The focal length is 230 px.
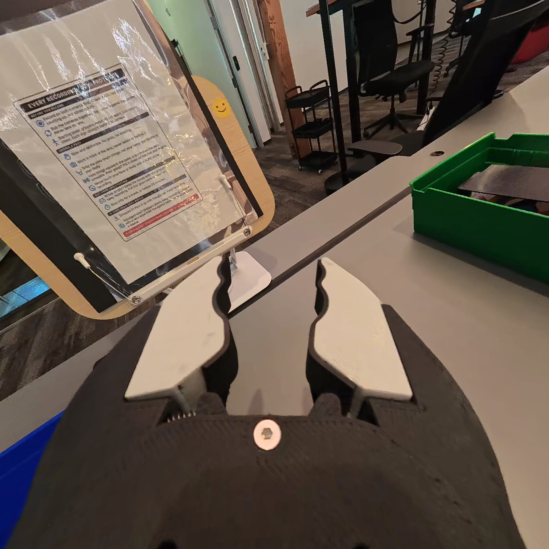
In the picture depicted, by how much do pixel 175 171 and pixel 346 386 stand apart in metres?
0.359

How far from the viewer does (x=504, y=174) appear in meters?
0.352

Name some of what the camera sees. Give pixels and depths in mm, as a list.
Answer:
- plate (511, 184): 335 mm
- grey table (386, 282): 389 mm
- blue bin (17, 475): 276 mm
- laminated sheet (119, 166): 303 mm

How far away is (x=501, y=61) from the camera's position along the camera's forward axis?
0.842 metres

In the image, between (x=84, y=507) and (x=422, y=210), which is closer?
(x=84, y=507)

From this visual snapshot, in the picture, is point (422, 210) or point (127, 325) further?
point (127, 325)

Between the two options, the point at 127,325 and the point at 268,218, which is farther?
the point at 127,325

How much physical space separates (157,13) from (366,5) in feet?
12.879

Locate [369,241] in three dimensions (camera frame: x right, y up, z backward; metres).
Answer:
(0.194, 0.068, -0.473)

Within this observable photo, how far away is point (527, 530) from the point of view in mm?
183

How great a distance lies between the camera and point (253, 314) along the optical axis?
16.87 inches

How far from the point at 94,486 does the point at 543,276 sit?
472mm

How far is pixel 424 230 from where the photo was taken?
431 millimetres

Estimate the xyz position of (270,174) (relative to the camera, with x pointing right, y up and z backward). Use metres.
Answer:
(-0.052, 1.264, -2.913)

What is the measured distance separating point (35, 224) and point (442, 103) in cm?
114.5

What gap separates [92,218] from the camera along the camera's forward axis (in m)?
0.305

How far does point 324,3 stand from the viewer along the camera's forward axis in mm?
1328

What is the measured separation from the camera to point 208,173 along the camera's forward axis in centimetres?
34.7
